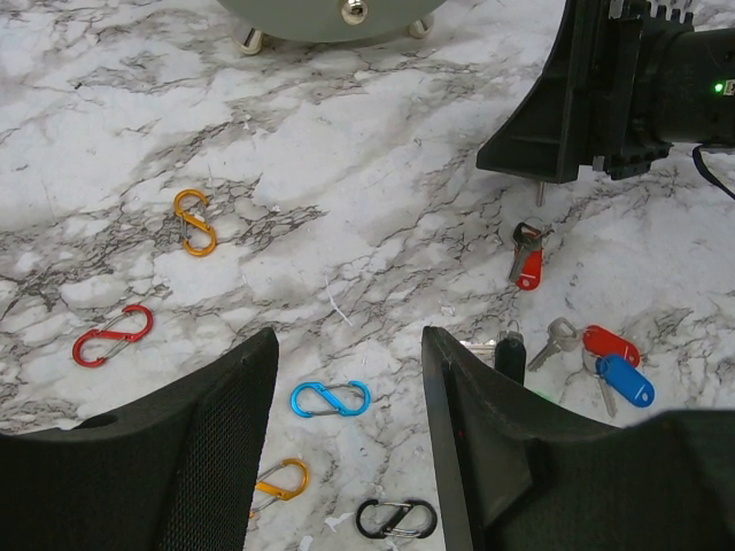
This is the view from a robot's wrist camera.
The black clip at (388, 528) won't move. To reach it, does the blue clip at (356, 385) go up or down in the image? Down
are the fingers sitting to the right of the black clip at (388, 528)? No
